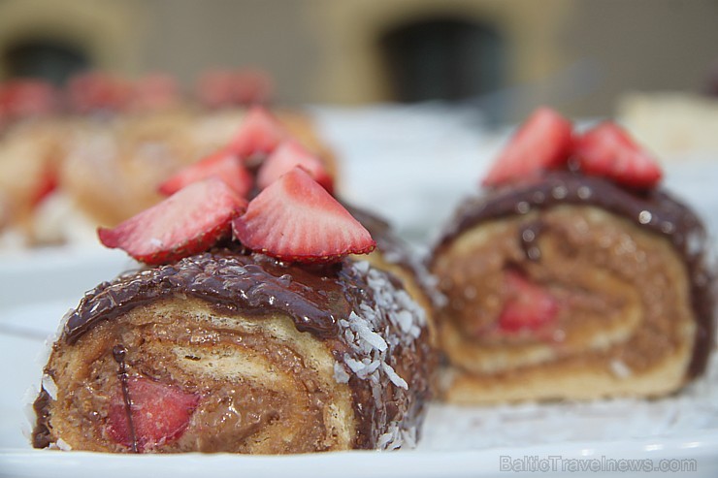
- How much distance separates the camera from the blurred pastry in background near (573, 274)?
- 28.0 centimeters
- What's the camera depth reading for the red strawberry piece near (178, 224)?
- 21.8 centimeters
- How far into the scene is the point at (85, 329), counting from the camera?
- 20.5 centimeters
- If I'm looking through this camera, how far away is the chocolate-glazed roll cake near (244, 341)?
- 20.6 centimeters
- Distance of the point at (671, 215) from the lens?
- 26.7 centimeters
